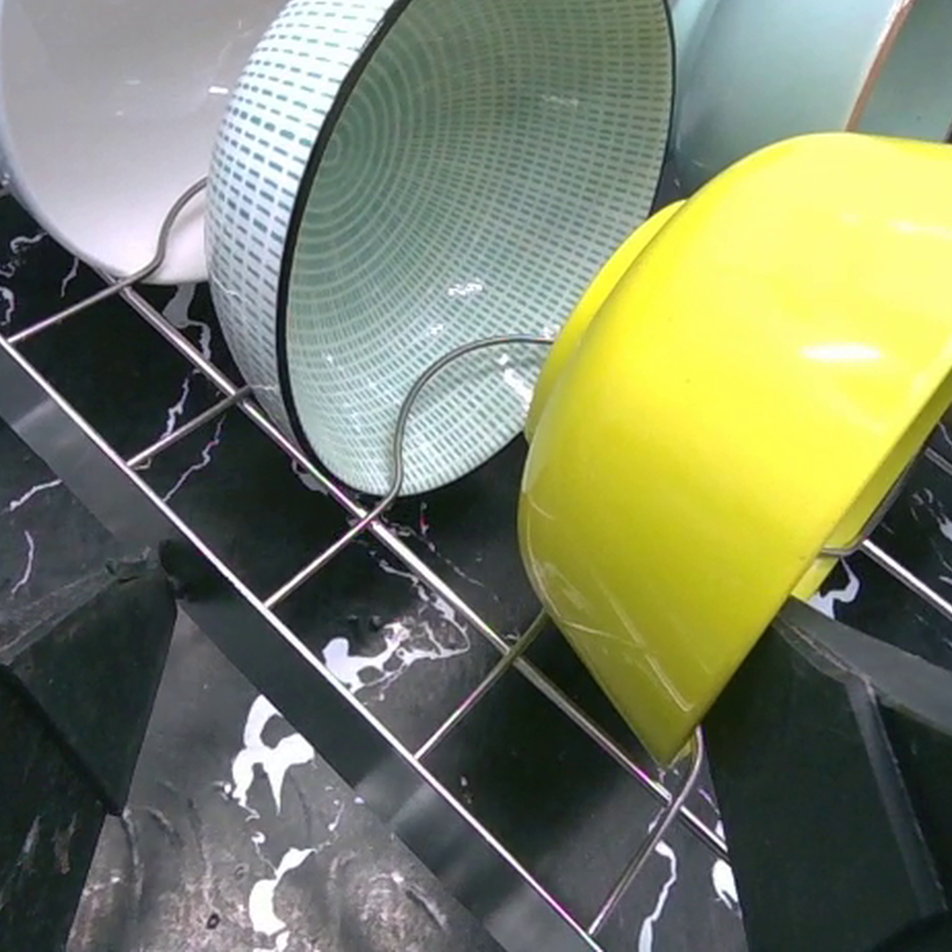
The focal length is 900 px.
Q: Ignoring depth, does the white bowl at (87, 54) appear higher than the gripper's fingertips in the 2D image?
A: yes
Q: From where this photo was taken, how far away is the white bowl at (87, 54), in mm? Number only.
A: 176
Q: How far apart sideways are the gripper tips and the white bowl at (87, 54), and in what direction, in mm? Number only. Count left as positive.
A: +67
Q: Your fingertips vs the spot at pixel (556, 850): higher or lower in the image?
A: higher
